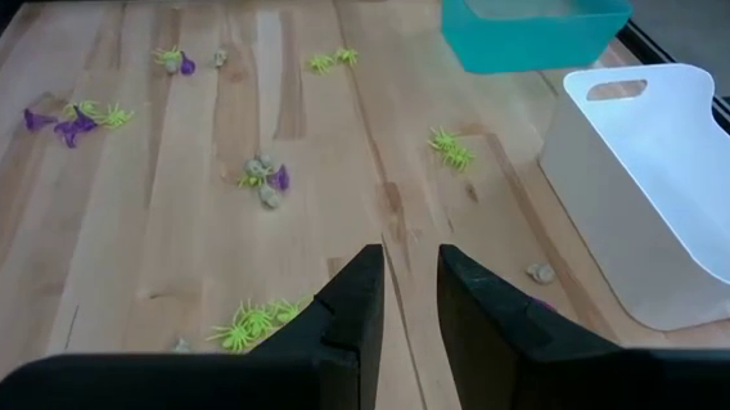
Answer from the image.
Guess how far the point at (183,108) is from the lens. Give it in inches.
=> 16 inches.
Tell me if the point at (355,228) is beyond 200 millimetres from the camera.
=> Yes.
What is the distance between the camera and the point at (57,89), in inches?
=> 16 inches.
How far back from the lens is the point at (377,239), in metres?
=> 0.32 metres.
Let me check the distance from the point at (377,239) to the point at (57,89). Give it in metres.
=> 0.35 metres.
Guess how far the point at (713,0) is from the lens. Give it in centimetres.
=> 242 centimetres.
